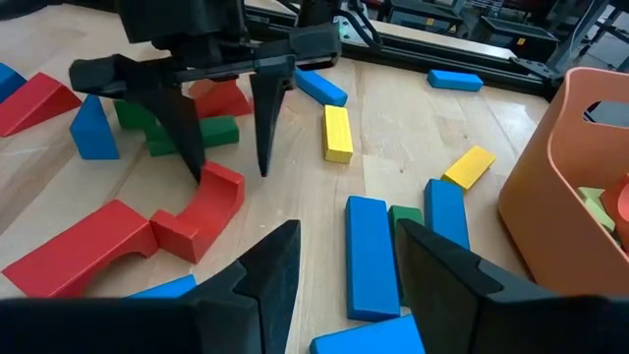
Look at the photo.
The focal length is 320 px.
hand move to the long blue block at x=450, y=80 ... right by 172mm, then up by 29mm, then forward by 358mm
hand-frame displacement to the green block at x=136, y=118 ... left by 164mm, then up by 9mm, then forward by 173mm
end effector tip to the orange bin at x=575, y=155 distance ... 287mm
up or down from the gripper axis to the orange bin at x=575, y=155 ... down
